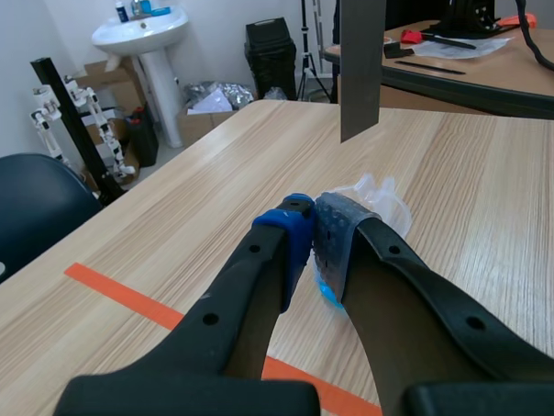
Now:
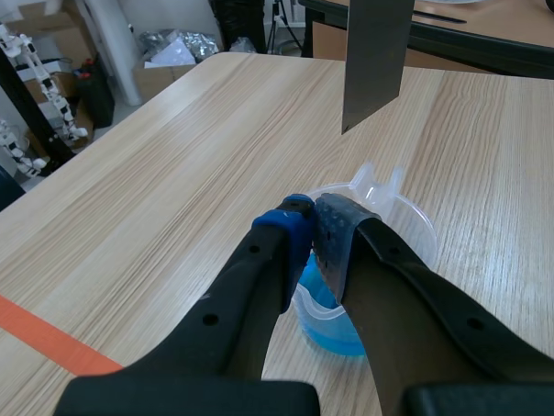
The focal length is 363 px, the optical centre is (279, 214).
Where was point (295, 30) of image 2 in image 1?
[323, 80]
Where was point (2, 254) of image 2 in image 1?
[96, 245]
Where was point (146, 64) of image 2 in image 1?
[188, 111]
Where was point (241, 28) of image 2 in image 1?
[274, 79]
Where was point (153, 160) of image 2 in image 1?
[206, 181]
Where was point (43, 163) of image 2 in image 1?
[96, 195]
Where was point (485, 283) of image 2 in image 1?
[461, 265]
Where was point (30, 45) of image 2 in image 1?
[94, 96]
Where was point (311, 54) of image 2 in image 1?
[336, 101]
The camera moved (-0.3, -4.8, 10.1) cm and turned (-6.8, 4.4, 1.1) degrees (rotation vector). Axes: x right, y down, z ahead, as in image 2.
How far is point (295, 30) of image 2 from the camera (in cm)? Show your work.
Same point in image 1: (323, 80)
Lens distortion: small
Without the rotation = (323, 80) rotated by (6.8, -4.4, -1.1) degrees = (293, 29)
Disparity in x = 293 - 295 = -2 px, too small to triangulate
Estimated depth ~ 230.5 cm
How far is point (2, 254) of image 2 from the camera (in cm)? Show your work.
Same point in image 1: (96, 245)
Lens distortion: small
Without the rotation = (96, 245) rotated by (6.8, -4.4, -1.1) degrees = (61, 206)
Disparity in x = 61 - 2 = 59 px
Pixels from centre = 61 - 279 = -218 px
Depth = (focal length * move right - pixels from centre * move ahead) / disparity = (363 * (-0.3) - (-218) * 10.1) / 59 = (-108.9 - (-2201.8)) / 59 = 2092.9 / 59 = 35.5 cm
